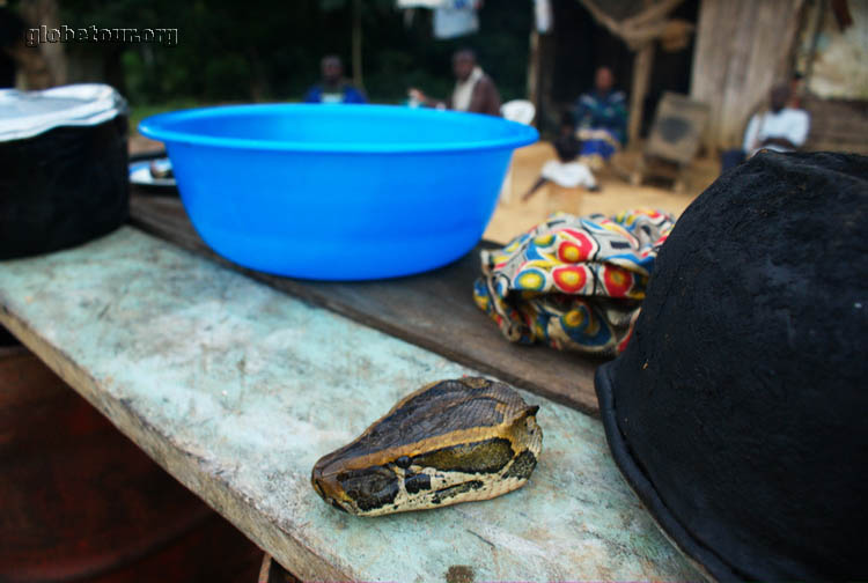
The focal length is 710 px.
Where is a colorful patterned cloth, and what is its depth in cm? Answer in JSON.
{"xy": [573, 280], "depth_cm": 54.3}
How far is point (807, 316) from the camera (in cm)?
34.8
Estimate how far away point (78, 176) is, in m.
0.745
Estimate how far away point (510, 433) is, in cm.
44.0
